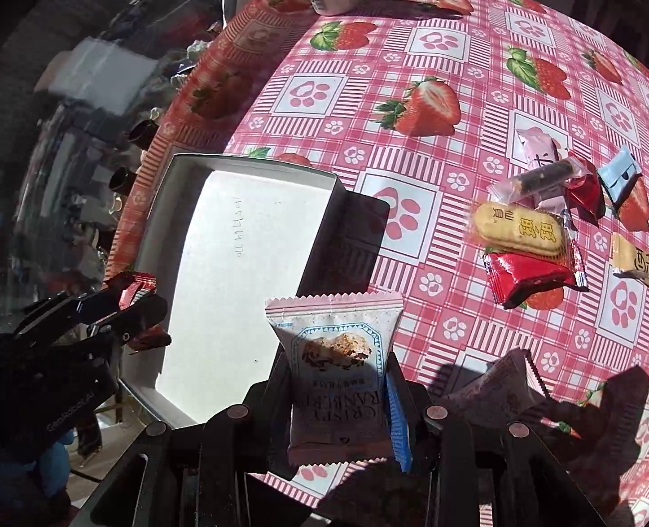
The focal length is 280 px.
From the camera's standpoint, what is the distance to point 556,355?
16.5 cm

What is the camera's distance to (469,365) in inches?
7.49

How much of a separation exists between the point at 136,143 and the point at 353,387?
87.0 centimetres

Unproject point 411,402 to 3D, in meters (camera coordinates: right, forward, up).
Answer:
(0.028, 0.078, -0.045)

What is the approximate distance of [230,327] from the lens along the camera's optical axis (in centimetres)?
25.6

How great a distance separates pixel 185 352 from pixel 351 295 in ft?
0.80

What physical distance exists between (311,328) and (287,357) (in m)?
0.01

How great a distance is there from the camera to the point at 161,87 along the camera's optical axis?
2.901 ft

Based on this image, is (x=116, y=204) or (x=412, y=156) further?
(x=116, y=204)

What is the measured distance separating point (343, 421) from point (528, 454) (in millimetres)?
69

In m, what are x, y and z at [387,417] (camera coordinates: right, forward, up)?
(0.023, 0.092, -0.058)

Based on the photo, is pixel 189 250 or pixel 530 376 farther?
pixel 189 250

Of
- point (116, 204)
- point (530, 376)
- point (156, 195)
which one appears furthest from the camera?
point (116, 204)

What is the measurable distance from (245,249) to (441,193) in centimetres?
18.7

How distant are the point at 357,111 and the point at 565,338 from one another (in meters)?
0.29

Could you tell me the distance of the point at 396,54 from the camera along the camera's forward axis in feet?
0.82

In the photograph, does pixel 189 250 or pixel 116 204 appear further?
pixel 116 204

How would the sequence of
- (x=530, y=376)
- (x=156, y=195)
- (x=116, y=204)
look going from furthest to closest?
(x=116, y=204) → (x=156, y=195) → (x=530, y=376)

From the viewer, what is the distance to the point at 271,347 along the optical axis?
0.24 m

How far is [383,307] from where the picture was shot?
109 mm

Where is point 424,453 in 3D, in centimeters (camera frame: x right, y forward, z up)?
(2.8, 6.0, -5.2)

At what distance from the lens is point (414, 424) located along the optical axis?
0.07 meters

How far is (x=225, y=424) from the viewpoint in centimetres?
6.7
